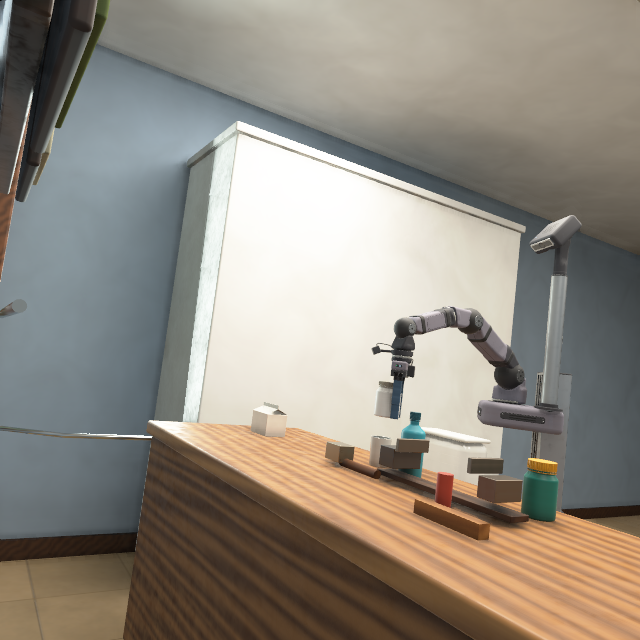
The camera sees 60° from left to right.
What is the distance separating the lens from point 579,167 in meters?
3.893

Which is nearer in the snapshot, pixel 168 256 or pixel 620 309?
pixel 168 256

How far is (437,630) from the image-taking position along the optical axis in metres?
0.807

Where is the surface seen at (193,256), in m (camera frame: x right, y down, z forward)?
(-0.690, -0.346, 2.993)

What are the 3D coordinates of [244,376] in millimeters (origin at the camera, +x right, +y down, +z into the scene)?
(-372, 278, 2702)

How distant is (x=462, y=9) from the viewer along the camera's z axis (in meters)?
2.401

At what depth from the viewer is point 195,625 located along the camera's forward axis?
60.28 inches

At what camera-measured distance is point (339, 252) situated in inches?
118.40

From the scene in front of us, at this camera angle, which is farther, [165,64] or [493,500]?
[165,64]

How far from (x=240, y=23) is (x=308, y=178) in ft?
2.652

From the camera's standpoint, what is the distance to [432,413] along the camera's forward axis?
3.361m

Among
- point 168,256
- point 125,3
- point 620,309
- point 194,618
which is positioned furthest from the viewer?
point 620,309

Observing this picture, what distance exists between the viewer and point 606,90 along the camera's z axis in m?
2.890

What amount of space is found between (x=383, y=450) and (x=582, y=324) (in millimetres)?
4608

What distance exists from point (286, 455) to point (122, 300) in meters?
1.793

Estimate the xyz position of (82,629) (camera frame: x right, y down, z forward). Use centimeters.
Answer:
(-95.4, 124.3, 220.4)

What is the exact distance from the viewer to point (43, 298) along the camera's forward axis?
113.76 inches

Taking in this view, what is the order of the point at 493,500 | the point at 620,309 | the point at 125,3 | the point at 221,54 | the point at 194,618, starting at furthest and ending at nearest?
the point at 620,309 → the point at 221,54 → the point at 125,3 → the point at 194,618 → the point at 493,500

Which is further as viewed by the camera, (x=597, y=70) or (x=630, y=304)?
(x=630, y=304)

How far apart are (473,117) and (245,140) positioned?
149.7 centimetres

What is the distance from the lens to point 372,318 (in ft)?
10.248

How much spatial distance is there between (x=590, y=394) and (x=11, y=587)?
509.2cm

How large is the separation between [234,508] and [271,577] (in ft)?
0.826
